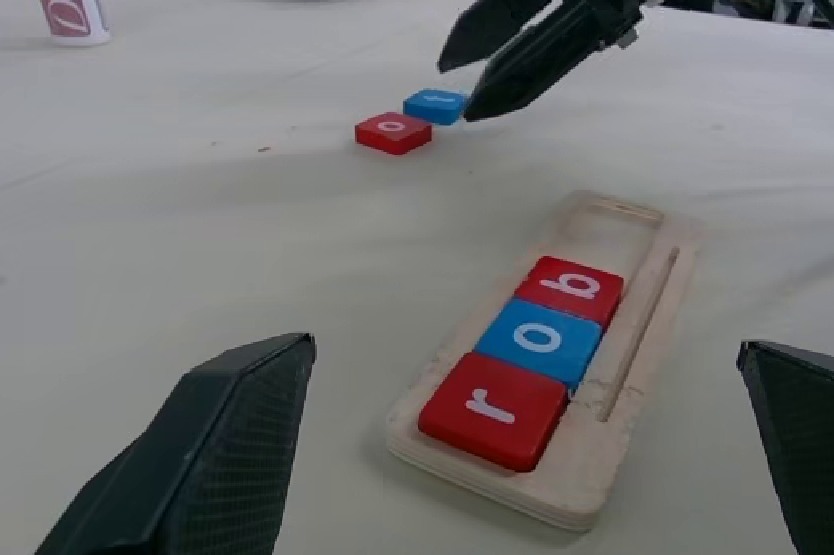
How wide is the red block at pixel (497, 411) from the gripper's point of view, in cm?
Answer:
3.5 centimeters
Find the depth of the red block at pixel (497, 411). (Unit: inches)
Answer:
6.9 inches
